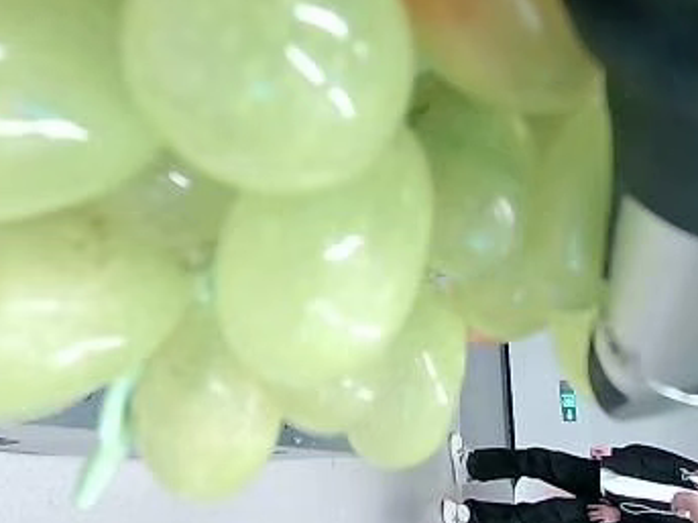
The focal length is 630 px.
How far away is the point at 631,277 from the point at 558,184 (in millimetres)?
18

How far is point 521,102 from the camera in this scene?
74mm

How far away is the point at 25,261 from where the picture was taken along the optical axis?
0.08 metres

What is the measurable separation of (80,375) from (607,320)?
66mm

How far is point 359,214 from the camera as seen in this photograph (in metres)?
0.07

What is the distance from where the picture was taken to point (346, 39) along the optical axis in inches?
2.41

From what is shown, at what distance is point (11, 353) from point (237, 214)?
0.03 meters

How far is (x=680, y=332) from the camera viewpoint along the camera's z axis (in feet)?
0.23

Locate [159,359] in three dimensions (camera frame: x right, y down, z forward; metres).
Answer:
(-0.027, 0.014, 0.099)

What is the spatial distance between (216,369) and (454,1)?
61 millimetres

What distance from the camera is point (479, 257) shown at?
0.291 ft

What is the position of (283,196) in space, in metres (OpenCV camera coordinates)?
(-0.007, -0.008, 0.074)

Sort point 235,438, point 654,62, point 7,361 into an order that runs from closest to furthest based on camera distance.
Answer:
point 654,62, point 7,361, point 235,438

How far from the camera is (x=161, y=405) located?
9.9cm

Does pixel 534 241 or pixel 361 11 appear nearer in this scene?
pixel 361 11

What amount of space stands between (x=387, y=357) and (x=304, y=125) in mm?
52

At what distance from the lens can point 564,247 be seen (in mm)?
84

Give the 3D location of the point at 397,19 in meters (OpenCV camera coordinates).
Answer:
(0.005, -0.026, 0.065)

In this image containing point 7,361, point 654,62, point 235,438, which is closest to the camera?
point 654,62

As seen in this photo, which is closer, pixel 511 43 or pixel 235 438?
pixel 511 43

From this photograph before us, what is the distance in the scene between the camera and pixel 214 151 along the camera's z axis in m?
0.07

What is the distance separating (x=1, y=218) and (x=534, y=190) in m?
0.06
